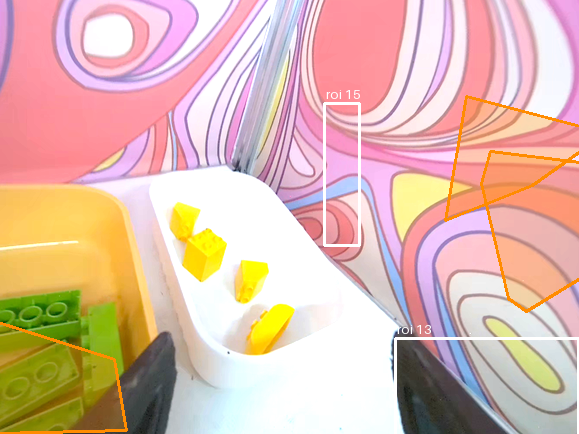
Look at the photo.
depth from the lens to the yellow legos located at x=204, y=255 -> ~31.5 cm.
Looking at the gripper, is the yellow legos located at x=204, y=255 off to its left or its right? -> Left.
